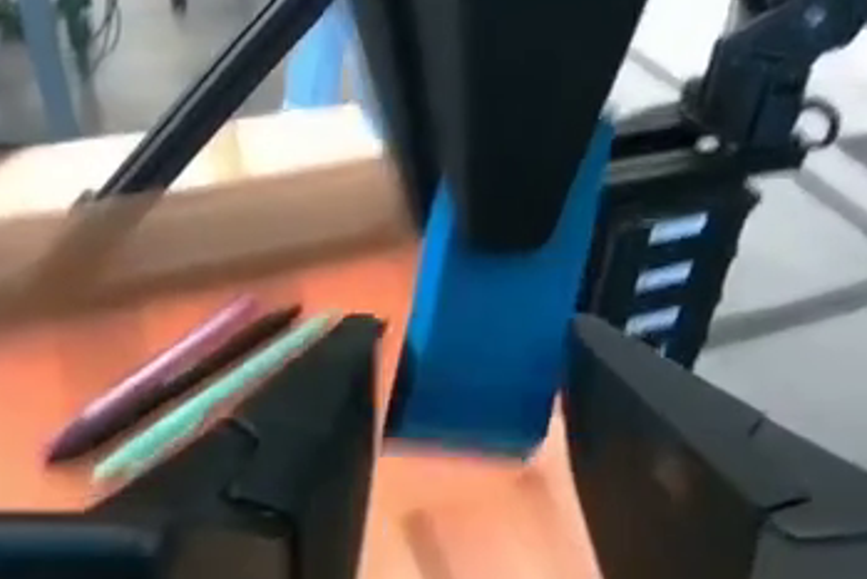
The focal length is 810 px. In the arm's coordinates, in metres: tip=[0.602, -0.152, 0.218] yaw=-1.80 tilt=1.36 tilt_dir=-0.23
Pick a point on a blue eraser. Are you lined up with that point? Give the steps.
Blue eraser: pixel (475, 321)
Going straight down, the gripper lands at: (482, 357)
Error right in the picture ≈ -0.003 m
Error up in the picture ≈ -0.007 m (measured in the arm's xy plane; from this camera angle, the point appears above the landing spot)
Picture right, in the arm's axes = (cos(yaw), sin(yaw)) = (cos(-1.80), sin(-1.80)) = (-0.227, -0.974)
Picture up, in the arm's axes = (-sin(yaw), cos(yaw)) = (0.974, -0.227)
Move = error right * picture right + error up * picture up = -0.003 * (-0.227, -0.974) + (-0.007) * (0.974, -0.227) = (-0.006, 0.005) m
New position = tip + move = (0.602, -0.152) + (-0.006, 0.005) = (0.596, -0.147) m
Length of the move = sqrt((-0.006)^2 + 0.005^2) = 0.008 m
Lined up (within 0.02 m)? 0.008 < 0.02, so yes
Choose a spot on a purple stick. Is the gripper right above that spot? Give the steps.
Purple stick: pixel (160, 371)
Going straight down, the gripper lands at: (482, 357)
Error right in the picture ≈ -0.131 m
Error up in the picture ≈ 0.211 m
Picture right, in the arm's axes = (cos(yaw), sin(yaw)) = (cos(-1.80), sin(-1.80)) = (-0.227, -0.974)
Picture up, in the arm's axes = (-sin(yaw), cos(yaw)) = (0.974, -0.227)
Move = error right * picture right + error up * picture up = -0.131 * (-0.227, -0.974) + 0.211 * (0.974, -0.227) = (0.235, 0.080) m
New position = tip + move = (0.602, -0.152) + (0.235, 0.080) = (0.837, -0.072) m
Length of the move = sqrt(0.235^2 + 0.080^2) = 0.248 m
Lined up (within 0.02 m)? 0.248 >= 0.02, so no
